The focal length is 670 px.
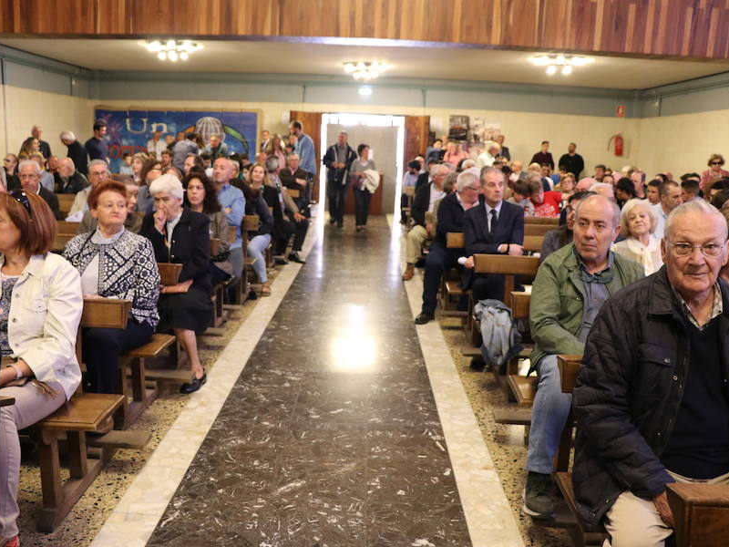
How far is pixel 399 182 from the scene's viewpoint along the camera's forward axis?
1577 cm

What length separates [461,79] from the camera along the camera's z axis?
15163mm

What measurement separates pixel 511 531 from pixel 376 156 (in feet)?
43.5

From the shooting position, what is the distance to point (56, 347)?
2506 mm

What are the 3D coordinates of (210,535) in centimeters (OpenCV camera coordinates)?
(-57, 98, 248)

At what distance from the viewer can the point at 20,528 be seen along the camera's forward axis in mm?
2478

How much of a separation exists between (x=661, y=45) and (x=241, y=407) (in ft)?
16.0

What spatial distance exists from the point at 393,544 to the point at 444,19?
15.6ft

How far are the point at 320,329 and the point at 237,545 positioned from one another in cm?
291

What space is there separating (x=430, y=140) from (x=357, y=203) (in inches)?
175

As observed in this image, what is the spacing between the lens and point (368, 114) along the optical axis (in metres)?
15.7

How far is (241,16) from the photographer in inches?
231

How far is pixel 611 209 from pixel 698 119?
469 inches

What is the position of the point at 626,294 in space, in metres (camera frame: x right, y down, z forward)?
(0.79, 0.06, 2.02)

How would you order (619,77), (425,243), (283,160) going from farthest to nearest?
(619,77), (283,160), (425,243)

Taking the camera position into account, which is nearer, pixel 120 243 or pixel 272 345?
pixel 120 243

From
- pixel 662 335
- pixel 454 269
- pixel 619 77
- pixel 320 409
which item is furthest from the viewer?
pixel 619 77

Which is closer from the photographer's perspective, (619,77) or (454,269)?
(454,269)

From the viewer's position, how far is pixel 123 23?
591cm

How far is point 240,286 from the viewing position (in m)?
5.84

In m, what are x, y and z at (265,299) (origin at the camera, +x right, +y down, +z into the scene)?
(-0.92, 0.24, 6.18)

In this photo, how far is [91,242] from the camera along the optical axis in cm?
331
